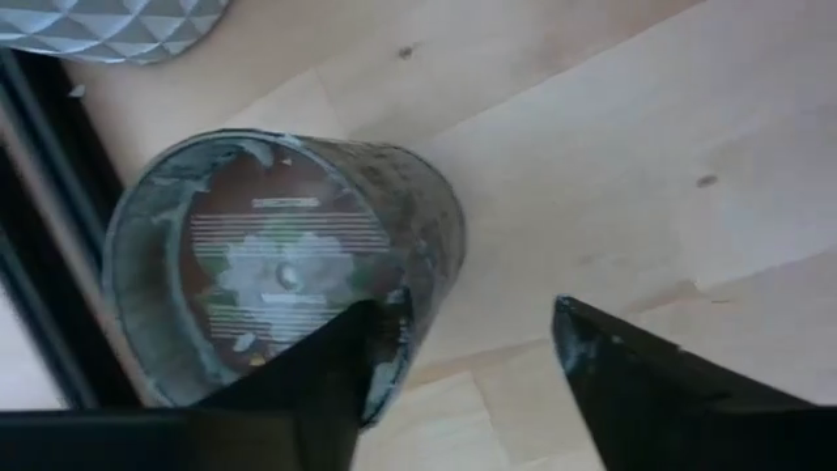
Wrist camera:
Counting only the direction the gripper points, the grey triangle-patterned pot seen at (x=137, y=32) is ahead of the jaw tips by 2.7 inches.
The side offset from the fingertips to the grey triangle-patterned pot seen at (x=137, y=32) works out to 4.4 inches to the left.
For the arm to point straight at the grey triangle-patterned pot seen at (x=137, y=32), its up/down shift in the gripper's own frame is 2.9 inches up.
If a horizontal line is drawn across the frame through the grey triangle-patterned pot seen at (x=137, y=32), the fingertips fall below it.
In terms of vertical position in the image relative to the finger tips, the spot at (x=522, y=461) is further down.
